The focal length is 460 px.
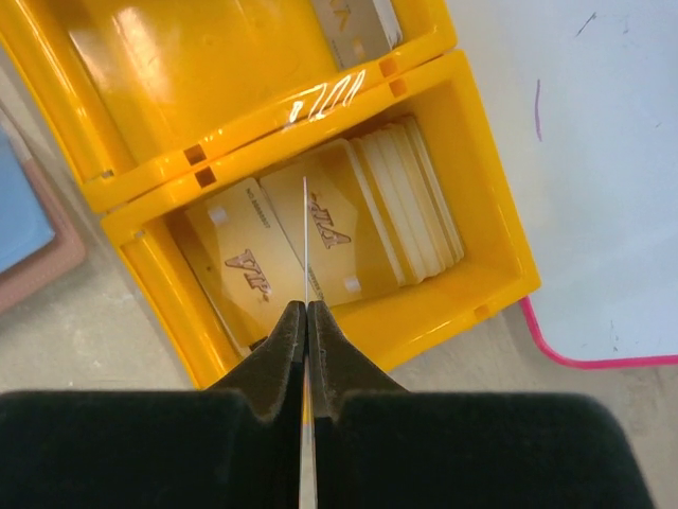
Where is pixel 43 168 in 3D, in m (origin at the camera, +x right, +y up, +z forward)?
(-0.155, 0.045, 0.231)

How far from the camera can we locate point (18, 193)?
0.209m

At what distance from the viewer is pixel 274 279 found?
0.871 feet

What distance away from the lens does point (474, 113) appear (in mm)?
208

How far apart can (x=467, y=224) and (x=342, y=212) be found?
67 millimetres

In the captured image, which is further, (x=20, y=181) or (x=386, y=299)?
(x=386, y=299)

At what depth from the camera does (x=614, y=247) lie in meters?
0.249

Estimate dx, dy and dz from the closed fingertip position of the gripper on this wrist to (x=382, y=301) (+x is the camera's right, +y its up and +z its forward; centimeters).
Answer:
(3.5, -0.9, 11.3)

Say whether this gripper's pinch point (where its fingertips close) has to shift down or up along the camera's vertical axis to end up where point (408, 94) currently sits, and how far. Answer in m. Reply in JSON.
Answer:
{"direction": "up", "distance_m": 0.085}

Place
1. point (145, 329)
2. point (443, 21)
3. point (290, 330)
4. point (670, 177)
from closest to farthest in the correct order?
point (290, 330)
point (443, 21)
point (670, 177)
point (145, 329)

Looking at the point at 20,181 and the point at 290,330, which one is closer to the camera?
the point at 290,330

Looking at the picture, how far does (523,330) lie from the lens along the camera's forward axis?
1.073 feet

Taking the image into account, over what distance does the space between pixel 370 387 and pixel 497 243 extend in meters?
0.172

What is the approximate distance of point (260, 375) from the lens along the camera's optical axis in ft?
0.274

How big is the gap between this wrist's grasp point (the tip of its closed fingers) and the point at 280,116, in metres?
0.082

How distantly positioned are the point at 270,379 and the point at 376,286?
18.6cm

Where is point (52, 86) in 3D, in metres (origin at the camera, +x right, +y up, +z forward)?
(-0.126, 0.074, 0.194)

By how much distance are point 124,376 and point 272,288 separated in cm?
10.0

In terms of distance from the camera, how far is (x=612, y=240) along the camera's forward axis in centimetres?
24.8

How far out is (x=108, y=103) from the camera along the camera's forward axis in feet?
0.765

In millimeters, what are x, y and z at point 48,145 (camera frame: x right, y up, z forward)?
(-152, 57, 231)

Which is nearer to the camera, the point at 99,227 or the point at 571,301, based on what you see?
the point at 99,227

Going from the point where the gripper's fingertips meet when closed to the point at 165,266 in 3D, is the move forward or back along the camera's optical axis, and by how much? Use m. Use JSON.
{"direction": "forward", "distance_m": 0.065}

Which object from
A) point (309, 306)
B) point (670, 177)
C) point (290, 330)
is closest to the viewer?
point (290, 330)

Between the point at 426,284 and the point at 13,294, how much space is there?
0.211 m

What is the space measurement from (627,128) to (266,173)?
0.181m

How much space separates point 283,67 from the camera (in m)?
0.254
